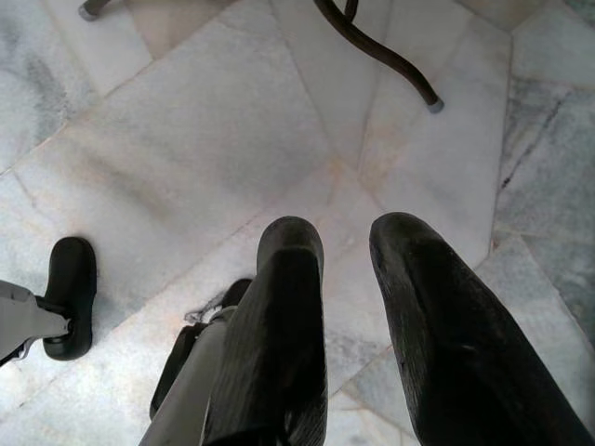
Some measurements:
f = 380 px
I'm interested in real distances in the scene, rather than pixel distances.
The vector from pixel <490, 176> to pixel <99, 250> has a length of 0.697 m.
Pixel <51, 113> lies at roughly 0.632 m from the camera.
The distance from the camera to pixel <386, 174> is 0.660 m.
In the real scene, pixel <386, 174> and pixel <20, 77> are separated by 0.650 m, point to point.
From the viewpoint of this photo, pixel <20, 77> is 0.633 m away.
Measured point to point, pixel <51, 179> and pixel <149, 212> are 0.172 m apart.
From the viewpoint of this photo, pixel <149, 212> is 0.630 m away.
